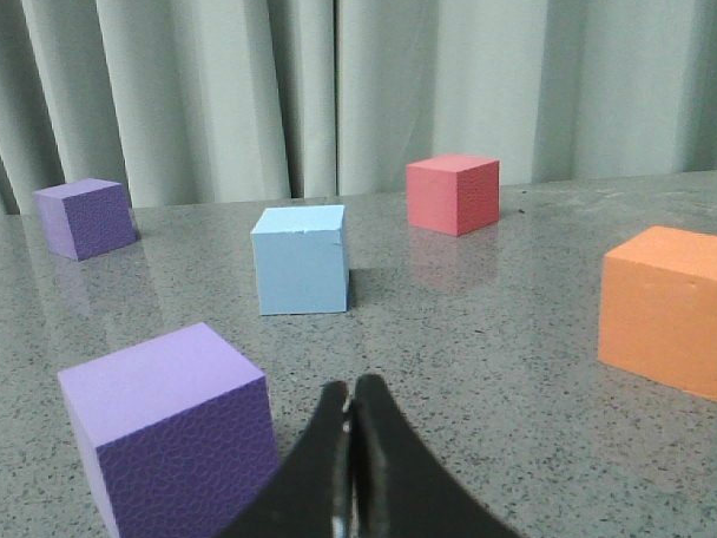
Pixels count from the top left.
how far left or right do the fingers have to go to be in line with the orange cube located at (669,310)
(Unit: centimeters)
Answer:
14.9 cm right
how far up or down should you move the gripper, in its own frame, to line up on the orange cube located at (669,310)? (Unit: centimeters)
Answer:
4.9 cm down
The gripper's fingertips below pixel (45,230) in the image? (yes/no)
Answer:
yes
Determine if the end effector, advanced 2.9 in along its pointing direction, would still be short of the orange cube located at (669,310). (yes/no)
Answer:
yes
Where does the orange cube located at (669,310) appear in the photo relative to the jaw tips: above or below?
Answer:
above
